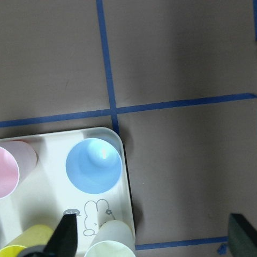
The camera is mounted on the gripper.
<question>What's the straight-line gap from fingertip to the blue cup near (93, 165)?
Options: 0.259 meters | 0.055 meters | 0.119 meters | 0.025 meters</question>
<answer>0.259 meters</answer>
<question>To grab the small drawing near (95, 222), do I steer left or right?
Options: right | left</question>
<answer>left</answer>
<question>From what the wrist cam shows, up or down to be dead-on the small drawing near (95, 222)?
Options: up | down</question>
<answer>down</answer>
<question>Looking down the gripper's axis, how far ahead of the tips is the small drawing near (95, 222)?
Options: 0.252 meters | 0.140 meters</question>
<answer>0.252 meters</answer>
